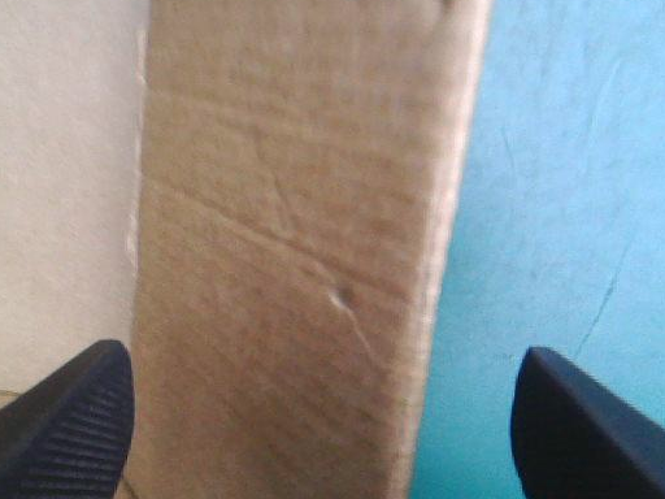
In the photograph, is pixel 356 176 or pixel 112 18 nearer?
pixel 356 176

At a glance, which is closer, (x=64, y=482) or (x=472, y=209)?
(x=64, y=482)

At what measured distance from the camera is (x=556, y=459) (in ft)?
0.346

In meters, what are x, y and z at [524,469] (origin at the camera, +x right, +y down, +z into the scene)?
(0.034, 0.039, 0.119)

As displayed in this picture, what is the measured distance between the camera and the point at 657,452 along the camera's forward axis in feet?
0.282

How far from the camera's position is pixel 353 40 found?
98 mm

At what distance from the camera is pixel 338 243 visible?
104 mm

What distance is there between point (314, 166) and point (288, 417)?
0.151 feet

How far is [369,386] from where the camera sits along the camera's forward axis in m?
0.101

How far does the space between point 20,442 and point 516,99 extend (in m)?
0.159

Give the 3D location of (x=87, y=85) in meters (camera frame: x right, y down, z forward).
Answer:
(-0.073, -0.049, 0.188)

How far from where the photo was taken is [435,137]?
87 mm

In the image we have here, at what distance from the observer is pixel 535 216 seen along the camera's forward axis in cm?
19.9

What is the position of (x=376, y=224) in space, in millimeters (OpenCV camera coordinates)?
(7, -4, 97)

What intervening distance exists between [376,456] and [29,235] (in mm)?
146

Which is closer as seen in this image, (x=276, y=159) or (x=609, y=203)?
(x=276, y=159)

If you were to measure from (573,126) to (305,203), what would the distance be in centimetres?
11.5

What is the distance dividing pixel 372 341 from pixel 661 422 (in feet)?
0.510

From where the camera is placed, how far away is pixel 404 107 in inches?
3.57

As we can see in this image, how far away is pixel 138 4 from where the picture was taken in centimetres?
18.4

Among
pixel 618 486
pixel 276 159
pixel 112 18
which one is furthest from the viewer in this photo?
pixel 112 18

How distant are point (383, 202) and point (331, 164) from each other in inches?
0.53

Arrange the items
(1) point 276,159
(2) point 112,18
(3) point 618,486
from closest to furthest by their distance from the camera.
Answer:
(3) point 618,486, (1) point 276,159, (2) point 112,18
